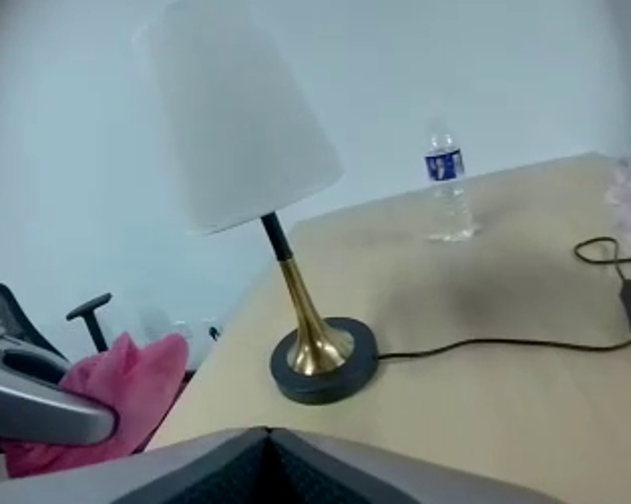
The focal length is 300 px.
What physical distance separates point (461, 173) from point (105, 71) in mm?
1267

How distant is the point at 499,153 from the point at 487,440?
0.894 m

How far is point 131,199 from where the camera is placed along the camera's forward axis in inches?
44.51

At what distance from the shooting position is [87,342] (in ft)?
4.941

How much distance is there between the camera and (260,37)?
0.685 feet

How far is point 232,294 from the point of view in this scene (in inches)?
48.65

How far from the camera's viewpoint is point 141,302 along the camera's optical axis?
134.3cm

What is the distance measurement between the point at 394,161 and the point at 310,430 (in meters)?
0.836

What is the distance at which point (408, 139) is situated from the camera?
2.928 feet

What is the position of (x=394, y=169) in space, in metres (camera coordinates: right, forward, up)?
(0.248, 0.933, 0.257)

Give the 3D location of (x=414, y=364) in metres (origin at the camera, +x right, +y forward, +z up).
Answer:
(0.111, 0.314, -0.121)

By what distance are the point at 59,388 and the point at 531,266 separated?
548 millimetres

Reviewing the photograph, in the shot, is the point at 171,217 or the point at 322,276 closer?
the point at 322,276

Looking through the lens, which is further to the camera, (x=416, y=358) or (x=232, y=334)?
(x=232, y=334)

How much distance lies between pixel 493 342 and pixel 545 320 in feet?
0.238

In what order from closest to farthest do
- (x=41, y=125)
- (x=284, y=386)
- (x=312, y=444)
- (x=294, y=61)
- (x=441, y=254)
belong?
(x=312, y=444), (x=284, y=386), (x=441, y=254), (x=294, y=61), (x=41, y=125)

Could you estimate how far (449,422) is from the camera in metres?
0.237

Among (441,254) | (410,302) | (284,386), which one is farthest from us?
(441,254)

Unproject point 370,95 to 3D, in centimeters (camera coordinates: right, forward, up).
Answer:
(17.0, 86.0, 46.5)

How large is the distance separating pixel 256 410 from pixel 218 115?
30.0 centimetres

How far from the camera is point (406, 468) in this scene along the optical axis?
73mm

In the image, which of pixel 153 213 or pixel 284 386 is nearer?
pixel 284 386

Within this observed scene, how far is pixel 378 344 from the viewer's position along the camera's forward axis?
362 millimetres
